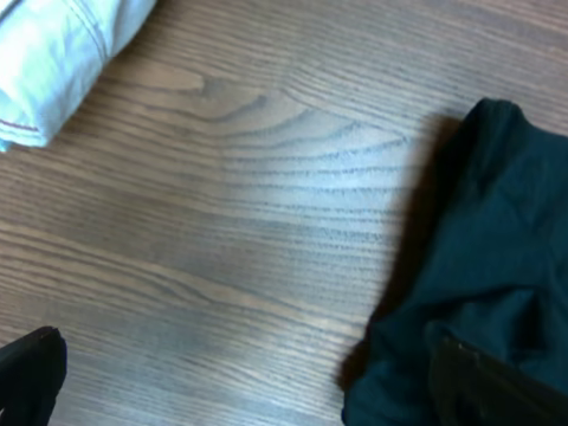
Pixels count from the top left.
If I'm looking through this camera, how far away is the surface at (x=156, y=55), in centimeters? Answer in JSON.
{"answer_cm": 23.3}
Camera distance of the surface at (x=95, y=366), in centimeters? Answer in JSON.
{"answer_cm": 24.0}
Depth of the surface at (x=154, y=378) from the viewer, in centimeters? Answer in JSON.
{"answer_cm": 24.5}
what is distance of the surface at (x=247, y=33) to the camera
(in centimeters) Answer in JSON.
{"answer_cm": 23.8}
What's the z-distance of the surface at (x=92, y=273) from the camera, in centimeters? Answer in JSON.
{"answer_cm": 23.7}
Find the depth of the surface at (x=498, y=260). (in centimeters) Answer in JSON.
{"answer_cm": 24.2}
